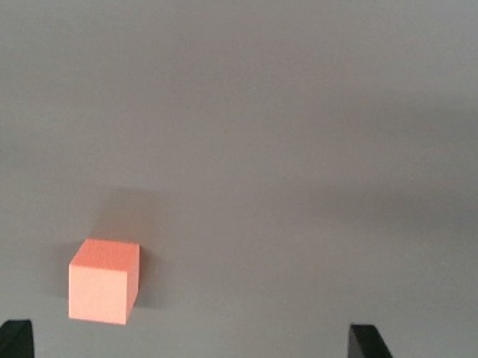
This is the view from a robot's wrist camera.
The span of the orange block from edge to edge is 3 inches.
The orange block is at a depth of 21 inches.
